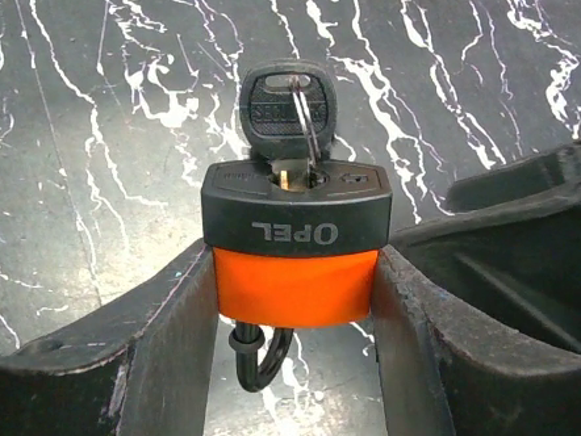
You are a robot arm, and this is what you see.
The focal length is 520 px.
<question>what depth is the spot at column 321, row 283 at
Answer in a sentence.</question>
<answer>From the viewpoint of this photo, the spot at column 321, row 283 is 12.8 cm away.</answer>
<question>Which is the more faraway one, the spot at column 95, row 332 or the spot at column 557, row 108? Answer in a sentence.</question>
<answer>In terms of distance to the camera, between the spot at column 95, row 332 and the spot at column 557, row 108 the larger belongs to the spot at column 557, row 108.</answer>
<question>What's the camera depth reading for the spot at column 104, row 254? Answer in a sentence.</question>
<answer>The z-distance from the camera to the spot at column 104, row 254 is 25.9 cm.</answer>
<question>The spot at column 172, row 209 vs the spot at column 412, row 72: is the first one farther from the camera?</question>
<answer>nope</answer>
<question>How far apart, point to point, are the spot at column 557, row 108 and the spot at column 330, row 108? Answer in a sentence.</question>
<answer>A straight line from the spot at column 557, row 108 to the spot at column 330, row 108 would be 33.1 cm long.</answer>
